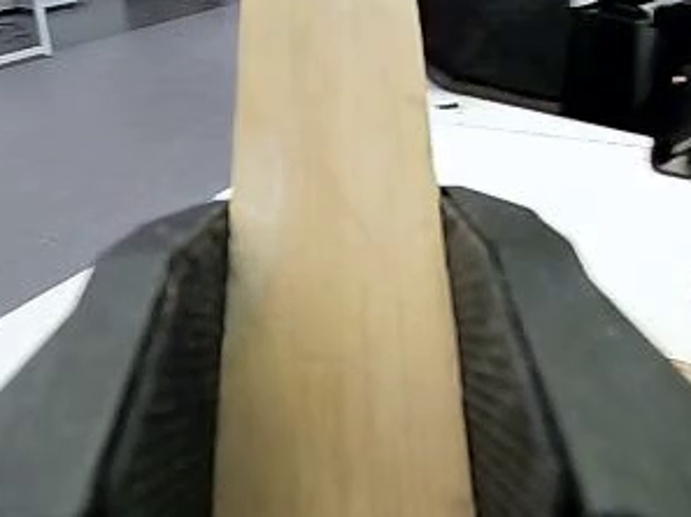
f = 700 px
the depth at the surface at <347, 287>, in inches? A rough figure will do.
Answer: It's about 3 inches away.
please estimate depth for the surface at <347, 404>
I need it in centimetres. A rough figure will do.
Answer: It's 8 centimetres away.
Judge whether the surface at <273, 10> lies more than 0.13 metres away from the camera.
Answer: no
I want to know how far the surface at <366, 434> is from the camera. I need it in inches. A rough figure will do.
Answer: Somewhere near 3 inches.
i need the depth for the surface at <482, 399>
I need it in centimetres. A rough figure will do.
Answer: The camera is 7 centimetres from the surface at <482, 399>.
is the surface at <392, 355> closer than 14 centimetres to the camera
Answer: yes
